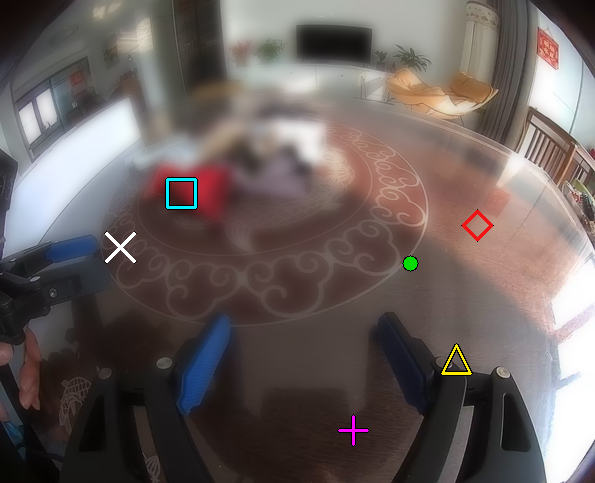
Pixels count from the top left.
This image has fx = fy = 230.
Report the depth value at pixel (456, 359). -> 103 mm.
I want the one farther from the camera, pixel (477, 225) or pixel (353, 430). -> Pixel (477, 225).
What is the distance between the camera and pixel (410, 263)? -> 146 mm.
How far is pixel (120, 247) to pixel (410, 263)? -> 239 mm.
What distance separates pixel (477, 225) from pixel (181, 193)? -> 267 mm.
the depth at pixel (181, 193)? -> 163 mm.
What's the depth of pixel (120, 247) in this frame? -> 158 mm.
